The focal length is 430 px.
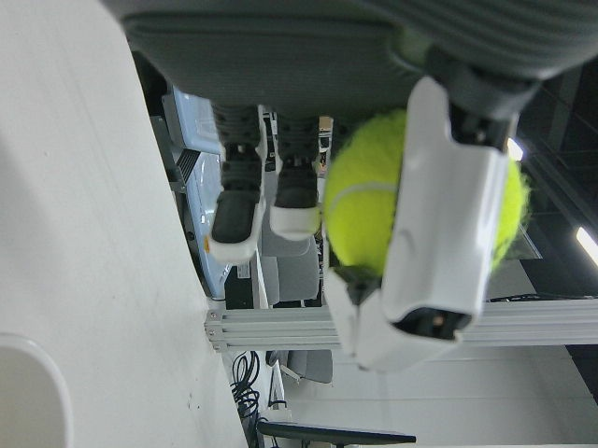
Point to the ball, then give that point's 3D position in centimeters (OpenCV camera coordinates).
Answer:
(374, 201), at (1.9, -0.5, 11.0)

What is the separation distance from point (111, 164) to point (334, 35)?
36.9 cm

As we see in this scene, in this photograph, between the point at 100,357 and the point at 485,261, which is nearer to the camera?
the point at 485,261

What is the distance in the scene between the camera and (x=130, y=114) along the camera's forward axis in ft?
1.45

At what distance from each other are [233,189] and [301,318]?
48.0cm

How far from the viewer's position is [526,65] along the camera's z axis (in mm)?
65

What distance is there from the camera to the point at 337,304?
11.2 cm

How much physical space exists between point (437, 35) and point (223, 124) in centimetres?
9.7

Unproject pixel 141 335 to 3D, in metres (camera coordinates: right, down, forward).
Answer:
(-0.164, 0.117, 0.445)

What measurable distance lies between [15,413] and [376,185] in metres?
0.18

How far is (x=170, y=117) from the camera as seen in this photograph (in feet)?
1.86

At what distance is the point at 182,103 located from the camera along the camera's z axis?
1.830 ft

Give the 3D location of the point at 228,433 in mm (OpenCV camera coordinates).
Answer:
(-123, 360, 734)

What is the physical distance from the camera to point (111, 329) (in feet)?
1.27

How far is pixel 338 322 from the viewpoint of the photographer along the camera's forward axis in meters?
0.11

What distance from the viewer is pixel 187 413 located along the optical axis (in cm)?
55.6

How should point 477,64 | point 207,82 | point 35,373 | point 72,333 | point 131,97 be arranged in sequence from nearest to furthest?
point 477,64 < point 207,82 < point 35,373 < point 72,333 < point 131,97

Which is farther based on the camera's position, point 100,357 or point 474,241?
point 100,357
